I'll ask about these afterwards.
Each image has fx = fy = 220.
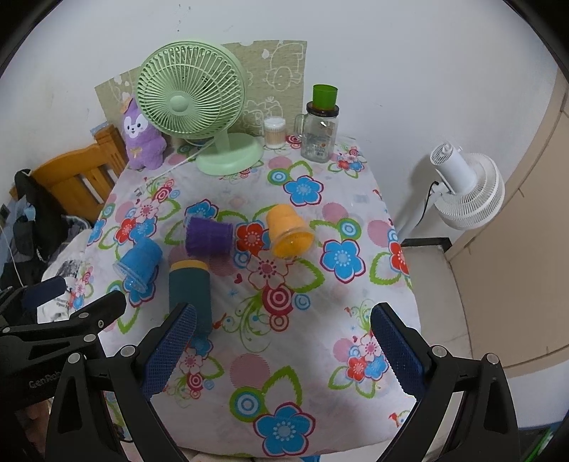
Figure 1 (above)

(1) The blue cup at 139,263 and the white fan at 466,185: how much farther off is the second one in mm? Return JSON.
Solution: {"estimate_mm": 176}
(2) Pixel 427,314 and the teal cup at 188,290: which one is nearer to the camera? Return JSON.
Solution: {"estimate": "teal cup at 188,290"}
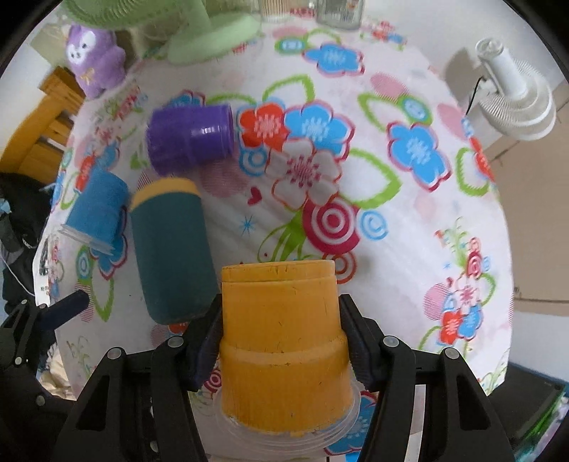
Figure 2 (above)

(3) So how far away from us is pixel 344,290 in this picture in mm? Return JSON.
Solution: {"estimate_mm": 178}
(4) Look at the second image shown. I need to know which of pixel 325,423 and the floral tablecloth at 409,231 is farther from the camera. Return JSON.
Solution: {"estimate": "floral tablecloth at 409,231"}
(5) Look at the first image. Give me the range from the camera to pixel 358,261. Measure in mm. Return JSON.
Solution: {"estimate_mm": 369}
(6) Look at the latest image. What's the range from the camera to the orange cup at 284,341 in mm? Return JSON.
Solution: {"estimate_mm": 76}
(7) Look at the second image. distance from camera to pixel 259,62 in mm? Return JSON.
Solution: {"estimate_mm": 223}
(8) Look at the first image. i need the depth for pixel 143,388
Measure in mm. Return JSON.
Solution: {"estimate_mm": 53}
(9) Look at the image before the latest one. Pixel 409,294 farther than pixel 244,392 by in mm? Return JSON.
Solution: {"estimate_mm": 77}
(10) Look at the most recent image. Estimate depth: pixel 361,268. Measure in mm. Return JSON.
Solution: {"estimate_mm": 179}
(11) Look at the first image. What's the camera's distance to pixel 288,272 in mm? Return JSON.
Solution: {"estimate_mm": 360}
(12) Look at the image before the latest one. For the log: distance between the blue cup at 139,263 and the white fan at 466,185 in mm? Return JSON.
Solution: {"estimate_mm": 850}
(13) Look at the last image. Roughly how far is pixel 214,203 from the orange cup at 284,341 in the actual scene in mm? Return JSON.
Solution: {"estimate_mm": 158}
